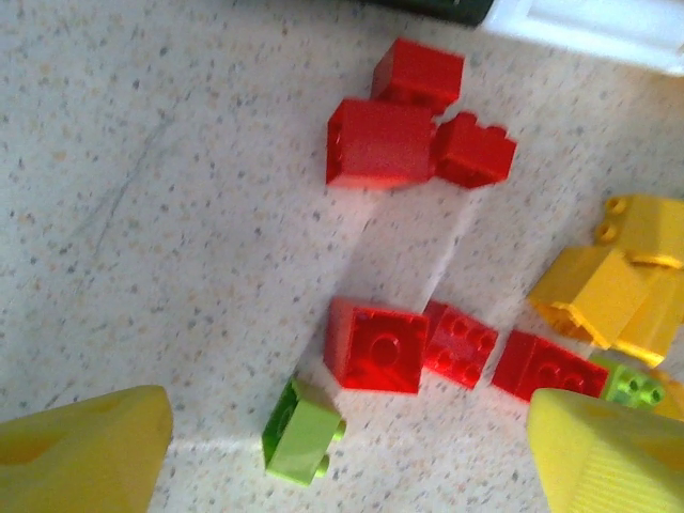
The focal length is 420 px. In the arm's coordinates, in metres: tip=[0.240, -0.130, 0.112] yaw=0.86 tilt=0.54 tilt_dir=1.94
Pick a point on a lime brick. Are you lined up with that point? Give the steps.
Lime brick: pixel (301, 433)
Spot straight below the gripper: (288, 329)
Gap right in the image ≈ 0.002 m
Gap up in the image ≈ -0.036 m
Image right, in the arm's axes = (cos(yaw), sin(yaw)) = (cos(0.86), sin(0.86)) = (0.652, 0.758)
Image up, in the arm's axes = (-sin(yaw), cos(yaw)) = (-0.758, 0.652)
Move = gap right × image right + gap up × image up = 0.002 × (0.652, 0.758) + (-0.036) × (-0.758, 0.652) = (0.029, -0.022) m
Target = tip + move = (0.240, -0.130) + (0.029, -0.022) = (0.269, -0.152) m
Distance to move = √(0.029² + (-0.022)²) = 0.036 m
Lined up (within 0.02 m)? 0.036 ≥ 0.02, so no
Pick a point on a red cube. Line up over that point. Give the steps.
Red cube: pixel (376, 346)
Spot straight below the gripper: (288, 329)
Gap right in the image ≈ 0.030 m
Gap up in the image ≈ -0.001 m
Image right, in the arm's axes = (cos(yaw), sin(yaw)) = (cos(0.86), sin(0.86)) = (0.652, 0.758)
Image up, in the arm's axes = (-sin(yaw), cos(yaw)) = (-0.758, 0.652)
Move = gap right × image right + gap up × image up = 0.030 × (0.652, 0.758) + (-0.001) × (-0.758, 0.652) = (0.020, 0.022) m
Target = tip + move = (0.240, -0.130) + (0.020, 0.022) = (0.260, -0.108) m
Distance to move = √(0.020² + 0.022²) = 0.030 m
Lined up before moving (within 0.02 m)? 0.030 ≥ 0.02, so no
